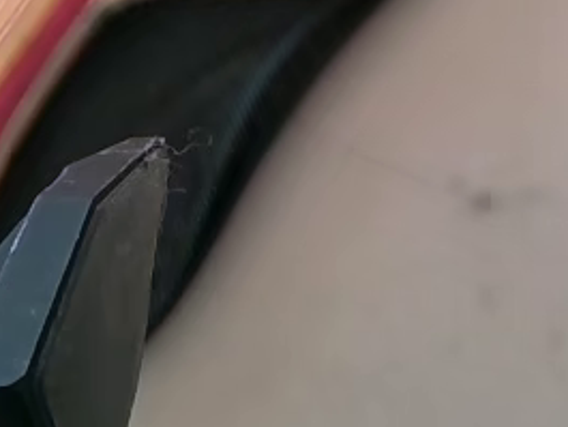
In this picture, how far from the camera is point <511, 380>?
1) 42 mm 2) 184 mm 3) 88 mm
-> 2)
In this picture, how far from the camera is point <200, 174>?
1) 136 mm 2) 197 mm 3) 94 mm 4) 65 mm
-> 2)
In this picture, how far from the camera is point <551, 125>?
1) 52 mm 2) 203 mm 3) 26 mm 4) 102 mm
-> 2)
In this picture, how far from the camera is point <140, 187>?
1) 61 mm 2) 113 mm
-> 2)
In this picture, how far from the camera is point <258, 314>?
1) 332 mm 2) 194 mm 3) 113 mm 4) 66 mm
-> 2)
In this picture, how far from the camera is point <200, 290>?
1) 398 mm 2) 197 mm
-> 2)
